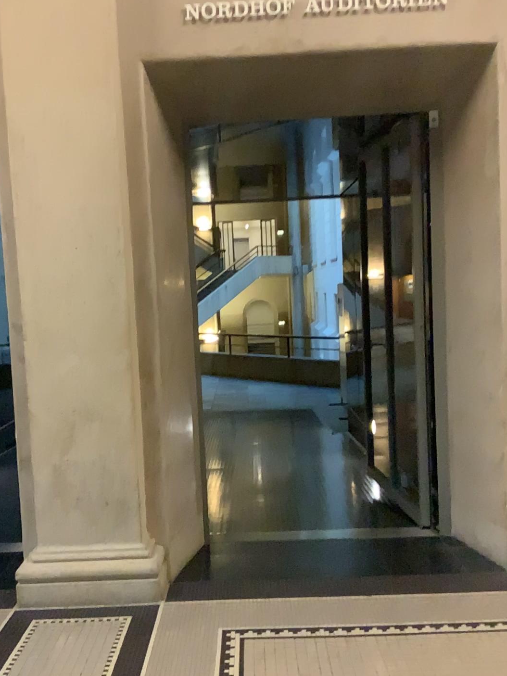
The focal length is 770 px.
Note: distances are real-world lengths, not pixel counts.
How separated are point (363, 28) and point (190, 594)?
2.94 metres

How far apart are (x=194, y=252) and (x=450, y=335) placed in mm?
1579

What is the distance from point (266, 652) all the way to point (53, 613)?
1121 millimetres

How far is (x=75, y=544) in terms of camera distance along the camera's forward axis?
3.84 m

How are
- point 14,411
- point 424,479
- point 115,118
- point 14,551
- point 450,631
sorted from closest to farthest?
point 450,631
point 115,118
point 14,411
point 14,551
point 424,479

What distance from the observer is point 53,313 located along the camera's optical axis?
378cm

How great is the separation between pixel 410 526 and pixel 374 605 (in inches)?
51.7

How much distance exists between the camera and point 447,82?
13.6 feet

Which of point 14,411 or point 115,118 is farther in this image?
point 14,411

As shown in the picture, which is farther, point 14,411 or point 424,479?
point 424,479

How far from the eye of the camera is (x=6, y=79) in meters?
3.68

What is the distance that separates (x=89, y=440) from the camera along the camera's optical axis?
383cm

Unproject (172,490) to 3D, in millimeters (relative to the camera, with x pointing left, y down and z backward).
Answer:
(449, 846, -4234)

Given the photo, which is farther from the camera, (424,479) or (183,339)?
(424,479)

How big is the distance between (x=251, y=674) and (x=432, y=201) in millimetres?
2803

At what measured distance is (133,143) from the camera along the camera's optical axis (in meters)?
3.87

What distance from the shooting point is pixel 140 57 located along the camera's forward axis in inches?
152

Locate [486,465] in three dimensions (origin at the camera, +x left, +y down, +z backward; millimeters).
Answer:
(-1275, 697, -4244)

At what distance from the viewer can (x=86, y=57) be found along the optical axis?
12.1ft

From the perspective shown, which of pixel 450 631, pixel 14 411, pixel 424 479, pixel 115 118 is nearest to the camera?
pixel 450 631

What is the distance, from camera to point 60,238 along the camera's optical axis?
3742 millimetres

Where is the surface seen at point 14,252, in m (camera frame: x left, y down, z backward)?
(1.19, -0.43, -3.77)

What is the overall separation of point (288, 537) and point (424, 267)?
184cm
